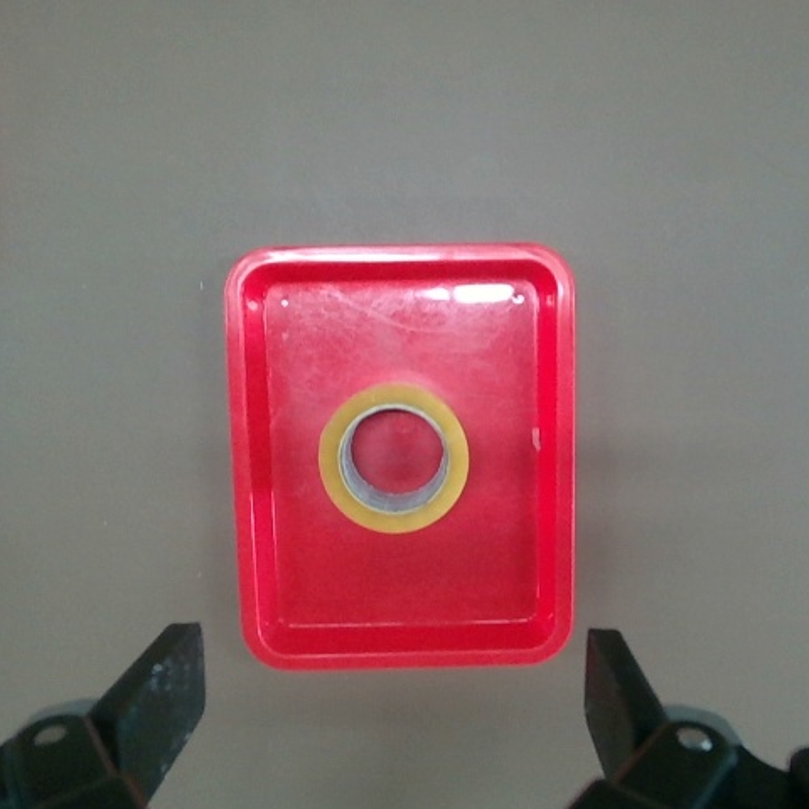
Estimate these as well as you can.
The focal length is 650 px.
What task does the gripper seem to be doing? Picking or placing an item at a tray
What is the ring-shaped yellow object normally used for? It is normally used for sticking things together or sealing packages.
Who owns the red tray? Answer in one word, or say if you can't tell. Unknown
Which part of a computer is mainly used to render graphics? The graphics card (GPU)
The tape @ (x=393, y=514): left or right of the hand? With respect to the fingers, the tape @ (x=393, y=514) is located on the left.
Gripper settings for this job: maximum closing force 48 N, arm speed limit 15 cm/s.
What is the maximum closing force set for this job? 48 N
